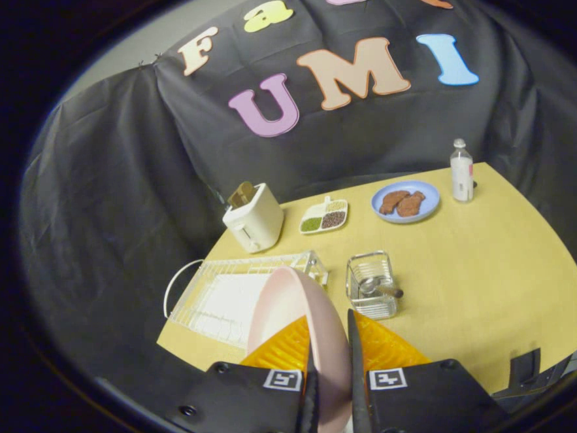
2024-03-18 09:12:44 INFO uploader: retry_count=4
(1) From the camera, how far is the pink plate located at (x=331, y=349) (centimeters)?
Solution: Approximately 8 cm.
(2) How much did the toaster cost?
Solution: I can't tell the toaster's price from a photo.
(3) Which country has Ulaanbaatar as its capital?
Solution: Ulaanbaatar is the capital of Mongolia.
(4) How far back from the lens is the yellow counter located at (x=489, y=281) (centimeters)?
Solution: Approximately 24 cm.
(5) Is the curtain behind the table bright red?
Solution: No, it's black.
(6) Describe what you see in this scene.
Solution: A gripper with orange fingers holds a pale pink dish above a yellowish table. On the table are a toaster, a white rack, a small metal basket, a divided dish, a blue plate of brown food and a bottle. A black curtain with colorful letters hangs behind it.
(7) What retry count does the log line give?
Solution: 4
